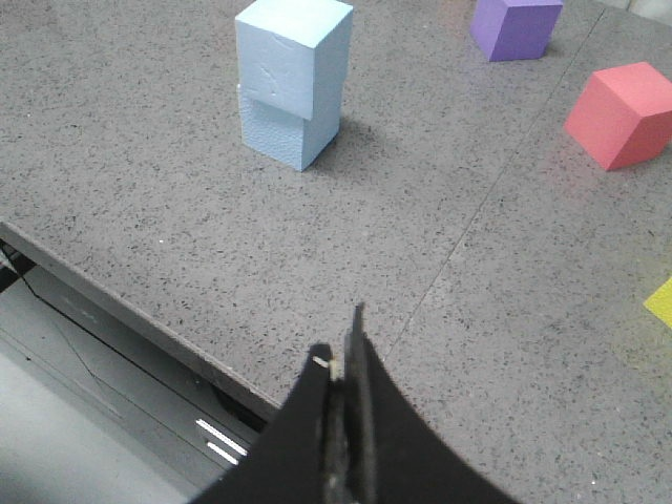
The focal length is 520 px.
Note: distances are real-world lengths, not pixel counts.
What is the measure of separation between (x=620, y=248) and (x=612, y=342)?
8.7 cm

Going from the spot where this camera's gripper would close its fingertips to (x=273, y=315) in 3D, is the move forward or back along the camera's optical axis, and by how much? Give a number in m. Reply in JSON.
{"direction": "forward", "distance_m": 0.225}

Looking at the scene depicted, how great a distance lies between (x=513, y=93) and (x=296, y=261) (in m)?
0.295

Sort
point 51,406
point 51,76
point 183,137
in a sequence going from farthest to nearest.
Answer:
point 51,406 > point 51,76 > point 183,137

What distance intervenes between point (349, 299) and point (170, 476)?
2.964 feet

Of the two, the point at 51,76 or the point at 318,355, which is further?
the point at 51,76

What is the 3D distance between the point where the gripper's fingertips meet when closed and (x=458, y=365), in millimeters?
232

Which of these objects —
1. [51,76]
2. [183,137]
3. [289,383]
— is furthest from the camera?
[51,76]

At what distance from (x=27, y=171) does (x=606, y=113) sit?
46.8cm

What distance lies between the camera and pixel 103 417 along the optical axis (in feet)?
3.705

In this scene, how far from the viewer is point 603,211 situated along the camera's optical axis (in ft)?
1.388

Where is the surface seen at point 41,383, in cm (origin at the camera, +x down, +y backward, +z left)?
(32.2, -116.6, 65.1)

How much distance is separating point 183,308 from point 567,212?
305 millimetres

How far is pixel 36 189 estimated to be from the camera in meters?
0.391

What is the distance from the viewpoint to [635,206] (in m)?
0.429

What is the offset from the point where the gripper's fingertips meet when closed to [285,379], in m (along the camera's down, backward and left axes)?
(0.053, -0.199, 0.032)

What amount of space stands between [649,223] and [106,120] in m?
0.456

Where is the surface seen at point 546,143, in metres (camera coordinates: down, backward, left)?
(-0.087, -0.469, -0.193)

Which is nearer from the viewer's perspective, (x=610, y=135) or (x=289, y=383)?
(x=289, y=383)

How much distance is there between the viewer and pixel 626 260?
1.290 feet

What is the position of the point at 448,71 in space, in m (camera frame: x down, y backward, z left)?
(-0.170, -0.526, -0.118)

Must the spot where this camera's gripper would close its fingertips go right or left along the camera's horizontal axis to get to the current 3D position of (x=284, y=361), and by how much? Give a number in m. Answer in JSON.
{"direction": "left", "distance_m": 0.033}

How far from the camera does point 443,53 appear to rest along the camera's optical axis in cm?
54.6

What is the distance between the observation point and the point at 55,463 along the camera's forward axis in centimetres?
106.9

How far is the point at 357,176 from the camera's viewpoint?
42.5 cm

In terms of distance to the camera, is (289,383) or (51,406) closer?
(289,383)

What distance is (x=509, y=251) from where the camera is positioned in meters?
0.390
